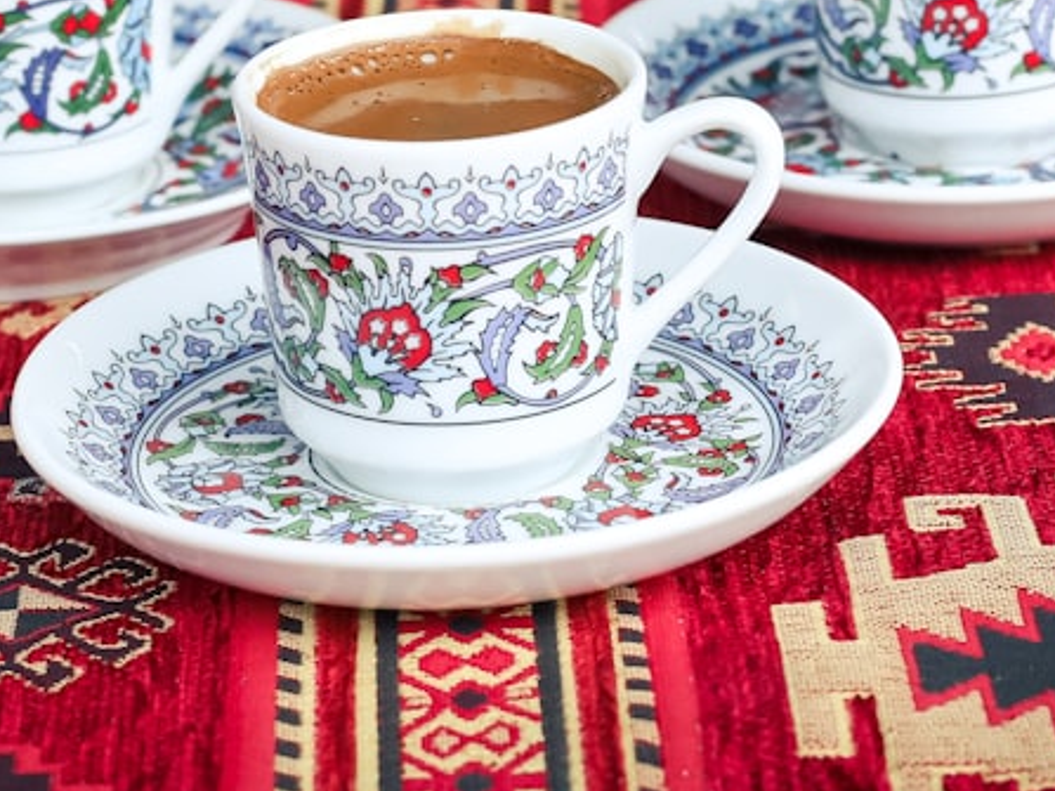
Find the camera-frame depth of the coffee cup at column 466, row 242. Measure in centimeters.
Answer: 55.7 centimeters.
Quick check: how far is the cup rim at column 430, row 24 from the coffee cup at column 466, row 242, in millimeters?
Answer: 46 millimeters.
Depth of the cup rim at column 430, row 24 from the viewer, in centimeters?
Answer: 59.1 centimeters.
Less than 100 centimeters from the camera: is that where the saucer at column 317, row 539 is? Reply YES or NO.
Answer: YES.
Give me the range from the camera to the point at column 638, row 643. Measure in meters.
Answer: 0.560 meters.
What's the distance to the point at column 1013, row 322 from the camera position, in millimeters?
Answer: 647 millimeters.
